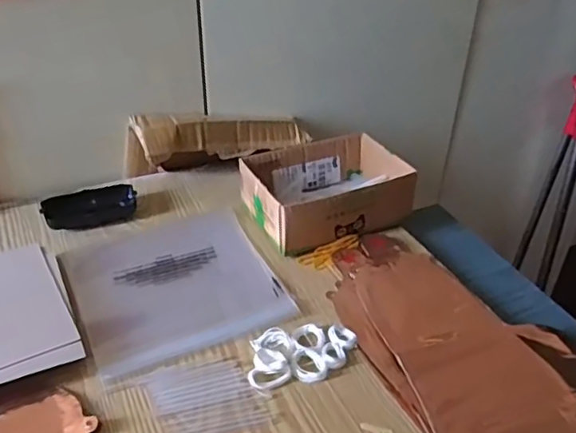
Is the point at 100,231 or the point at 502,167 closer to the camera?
the point at 100,231

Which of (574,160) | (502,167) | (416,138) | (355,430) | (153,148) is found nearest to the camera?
(355,430)

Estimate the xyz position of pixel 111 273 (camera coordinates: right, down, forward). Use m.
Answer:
(-0.196, 0.063, 0.635)

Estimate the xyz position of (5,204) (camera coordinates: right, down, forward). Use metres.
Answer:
(-0.367, -0.016, 0.742)

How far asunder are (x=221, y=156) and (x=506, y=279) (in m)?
0.406

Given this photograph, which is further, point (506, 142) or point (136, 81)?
point (506, 142)

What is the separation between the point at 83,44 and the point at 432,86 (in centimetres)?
57.8

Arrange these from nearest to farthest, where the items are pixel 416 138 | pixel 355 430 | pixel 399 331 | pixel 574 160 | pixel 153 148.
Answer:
pixel 355 430, pixel 399 331, pixel 153 148, pixel 416 138, pixel 574 160

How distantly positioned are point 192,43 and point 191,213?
229mm

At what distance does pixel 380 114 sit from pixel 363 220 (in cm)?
38.2

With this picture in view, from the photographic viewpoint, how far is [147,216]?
733 millimetres

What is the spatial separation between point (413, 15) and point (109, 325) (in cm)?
68.5

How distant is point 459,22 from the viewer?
0.932 meters

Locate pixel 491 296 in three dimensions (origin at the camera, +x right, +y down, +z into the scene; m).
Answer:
(0.239, 0.094, 0.673)

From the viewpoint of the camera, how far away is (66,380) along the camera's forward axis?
0.512m

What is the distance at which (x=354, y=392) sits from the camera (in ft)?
1.694

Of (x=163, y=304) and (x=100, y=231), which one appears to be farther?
(x=100, y=231)

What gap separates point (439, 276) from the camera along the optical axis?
2.104 feet

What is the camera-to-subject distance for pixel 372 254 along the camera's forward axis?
2.157ft

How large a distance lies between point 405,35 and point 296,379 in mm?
649

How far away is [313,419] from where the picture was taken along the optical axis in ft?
1.615

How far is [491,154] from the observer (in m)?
1.323

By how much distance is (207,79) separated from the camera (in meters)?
0.802
